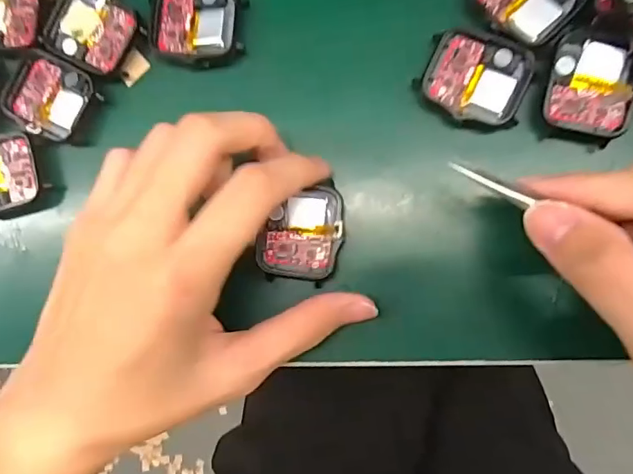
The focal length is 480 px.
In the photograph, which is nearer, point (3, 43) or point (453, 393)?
point (3, 43)

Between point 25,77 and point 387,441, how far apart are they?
1.142 ft

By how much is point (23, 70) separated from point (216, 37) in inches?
3.88

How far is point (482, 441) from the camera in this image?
36.5 centimetres

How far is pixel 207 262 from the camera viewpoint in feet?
0.57

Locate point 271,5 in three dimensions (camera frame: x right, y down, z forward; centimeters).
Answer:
(-2.3, -11.7, 24.2)

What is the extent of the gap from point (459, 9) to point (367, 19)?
4.3 centimetres

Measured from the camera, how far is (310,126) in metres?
0.24

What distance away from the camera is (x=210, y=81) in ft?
0.78

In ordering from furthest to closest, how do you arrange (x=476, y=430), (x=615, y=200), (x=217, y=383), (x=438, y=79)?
1. (x=476, y=430)
2. (x=438, y=79)
3. (x=217, y=383)
4. (x=615, y=200)

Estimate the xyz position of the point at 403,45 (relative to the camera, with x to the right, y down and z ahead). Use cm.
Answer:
(4.2, -9.3, 23.5)

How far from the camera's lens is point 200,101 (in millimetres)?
239

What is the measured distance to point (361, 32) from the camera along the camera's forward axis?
0.785 ft

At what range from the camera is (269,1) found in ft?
0.79

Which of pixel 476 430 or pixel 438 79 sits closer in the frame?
pixel 438 79

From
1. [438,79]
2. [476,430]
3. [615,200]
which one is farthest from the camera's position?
[476,430]

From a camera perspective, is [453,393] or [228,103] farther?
[453,393]

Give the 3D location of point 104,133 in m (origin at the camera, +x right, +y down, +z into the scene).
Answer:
(-0.106, -0.051, 0.237)

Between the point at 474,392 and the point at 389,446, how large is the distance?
8.0 centimetres

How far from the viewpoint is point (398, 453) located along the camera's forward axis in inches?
14.97

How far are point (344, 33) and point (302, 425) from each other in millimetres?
297

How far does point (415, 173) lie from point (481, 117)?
0.04 meters

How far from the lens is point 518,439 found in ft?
1.17
